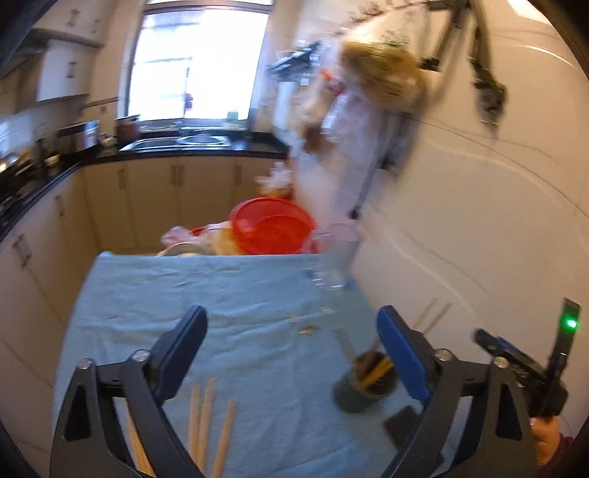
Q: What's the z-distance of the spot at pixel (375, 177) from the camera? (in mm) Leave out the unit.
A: 649
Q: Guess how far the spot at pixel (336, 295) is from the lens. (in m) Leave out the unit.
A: 0.538
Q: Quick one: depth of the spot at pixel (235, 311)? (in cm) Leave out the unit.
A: 44.0
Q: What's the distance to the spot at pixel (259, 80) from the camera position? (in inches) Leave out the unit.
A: 57.7
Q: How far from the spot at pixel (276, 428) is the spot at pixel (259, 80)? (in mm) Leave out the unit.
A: 2035
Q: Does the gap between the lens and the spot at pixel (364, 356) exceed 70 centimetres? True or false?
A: false
